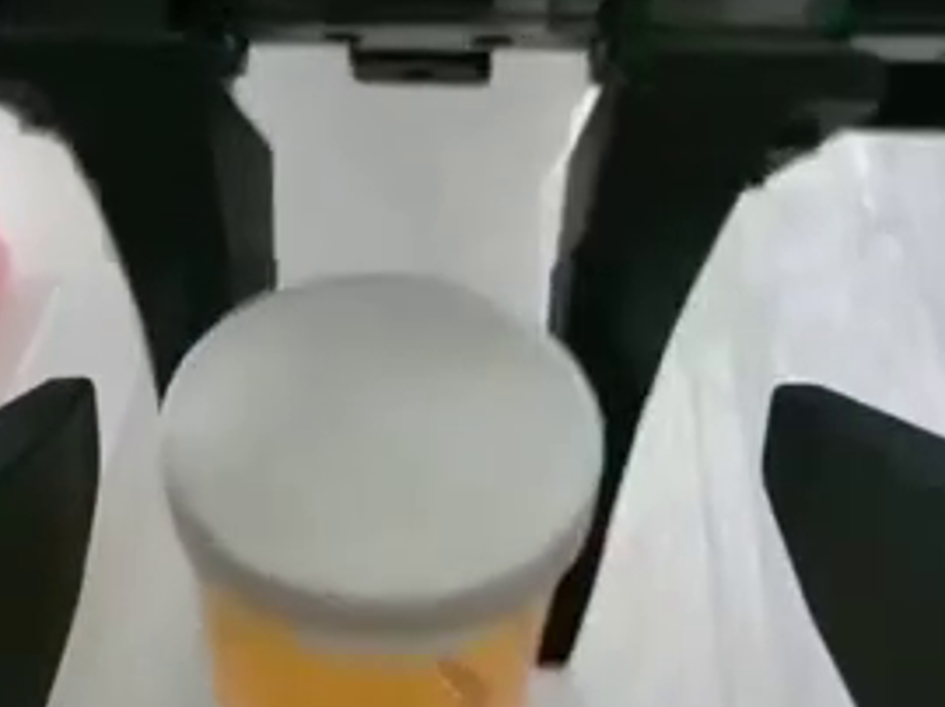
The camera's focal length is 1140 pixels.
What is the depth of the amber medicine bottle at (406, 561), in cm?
10.4
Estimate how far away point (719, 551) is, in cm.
25.2
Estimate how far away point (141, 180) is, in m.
0.133
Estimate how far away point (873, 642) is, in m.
0.089
